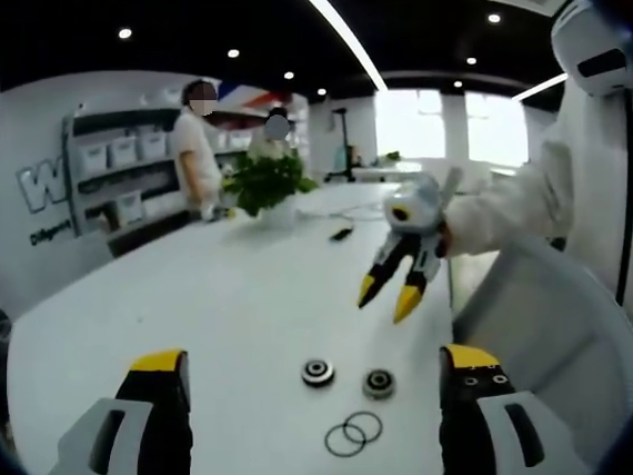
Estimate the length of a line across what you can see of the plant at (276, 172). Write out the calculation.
Actual span ≈ 29.4 cm
Edges: (232, 193), (301, 161)
Span in the image = sqrt((301 - 232)^2 + (193 - 161)^2) = 76 px
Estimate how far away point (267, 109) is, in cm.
333.3
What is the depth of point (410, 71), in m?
3.375
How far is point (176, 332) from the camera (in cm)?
37.7
